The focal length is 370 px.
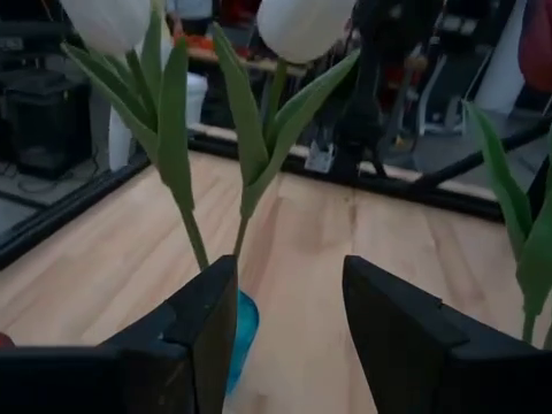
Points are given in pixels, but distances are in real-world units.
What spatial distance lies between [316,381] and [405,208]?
46.6cm

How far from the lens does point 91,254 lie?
0.454 meters

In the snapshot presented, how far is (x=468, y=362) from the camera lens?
54 millimetres

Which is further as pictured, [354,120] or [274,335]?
[354,120]

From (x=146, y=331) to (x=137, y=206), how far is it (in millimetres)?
544

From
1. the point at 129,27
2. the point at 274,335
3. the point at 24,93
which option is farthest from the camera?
the point at 24,93

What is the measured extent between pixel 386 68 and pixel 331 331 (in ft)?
1.226

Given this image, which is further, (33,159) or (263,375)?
(33,159)

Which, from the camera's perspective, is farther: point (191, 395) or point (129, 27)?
point (129, 27)

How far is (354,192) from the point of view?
2.499 ft

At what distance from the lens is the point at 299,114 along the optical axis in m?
0.183

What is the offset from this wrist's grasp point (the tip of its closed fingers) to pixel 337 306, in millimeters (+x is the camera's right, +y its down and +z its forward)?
(68, 100, 343)

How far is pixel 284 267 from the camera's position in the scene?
504 mm

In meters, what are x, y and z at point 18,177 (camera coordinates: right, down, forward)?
(-1.523, -0.174, 2.129)

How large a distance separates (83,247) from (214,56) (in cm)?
251.4

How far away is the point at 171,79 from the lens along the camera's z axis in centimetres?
17.4

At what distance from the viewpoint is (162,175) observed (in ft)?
0.647

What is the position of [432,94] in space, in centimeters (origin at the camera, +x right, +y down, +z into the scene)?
(121.6, -87.1, 293.4)

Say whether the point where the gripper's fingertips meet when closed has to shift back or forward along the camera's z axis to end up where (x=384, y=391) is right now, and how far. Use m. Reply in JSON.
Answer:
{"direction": "back", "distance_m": 0.030}

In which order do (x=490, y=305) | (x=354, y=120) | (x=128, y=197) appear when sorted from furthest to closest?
(x=354, y=120) → (x=128, y=197) → (x=490, y=305)

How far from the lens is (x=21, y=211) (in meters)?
1.848

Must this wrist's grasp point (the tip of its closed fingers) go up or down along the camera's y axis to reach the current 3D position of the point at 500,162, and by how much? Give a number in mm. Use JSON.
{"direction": "up", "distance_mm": 42}

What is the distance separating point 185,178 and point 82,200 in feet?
1.321

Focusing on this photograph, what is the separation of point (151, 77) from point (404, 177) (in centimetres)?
72.8

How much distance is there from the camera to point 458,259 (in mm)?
603

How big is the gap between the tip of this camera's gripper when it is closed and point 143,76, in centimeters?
12.9

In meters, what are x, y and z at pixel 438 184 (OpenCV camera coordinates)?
(0.324, -0.045, 0.755)
